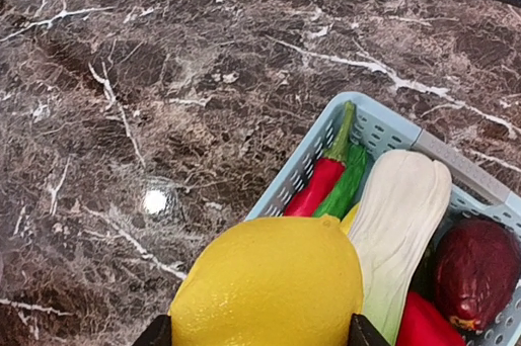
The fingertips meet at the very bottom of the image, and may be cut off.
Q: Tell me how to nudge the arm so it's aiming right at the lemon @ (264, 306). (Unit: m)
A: Right by 0.001 metres, up by 0.017 metres.
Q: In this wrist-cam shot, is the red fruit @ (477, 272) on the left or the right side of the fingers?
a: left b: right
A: b
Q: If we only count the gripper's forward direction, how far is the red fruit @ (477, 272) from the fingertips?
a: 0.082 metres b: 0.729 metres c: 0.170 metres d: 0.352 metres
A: a
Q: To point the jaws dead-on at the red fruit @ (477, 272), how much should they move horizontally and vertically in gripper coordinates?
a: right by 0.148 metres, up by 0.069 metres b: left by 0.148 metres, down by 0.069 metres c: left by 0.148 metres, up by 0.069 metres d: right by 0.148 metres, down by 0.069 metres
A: d
